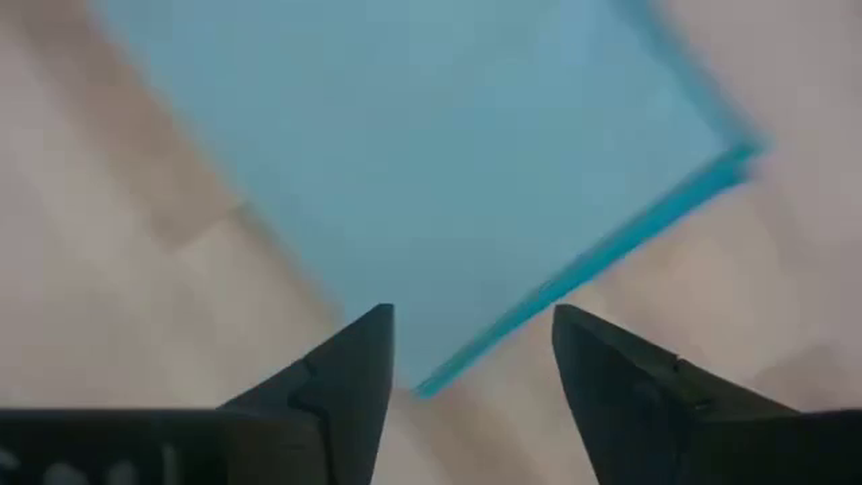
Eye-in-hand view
In the wrist image, what vertical offset does the light blue cloth @ (459, 142) have from the end effector's pointing axis? I need it in cm. Count up as positive.
=> +3.2
Moving forward 6.8 cm along where it's aimed, does the hand stay short of the light blue cloth @ (459, 142)? Reply YES or NO.
=> YES.
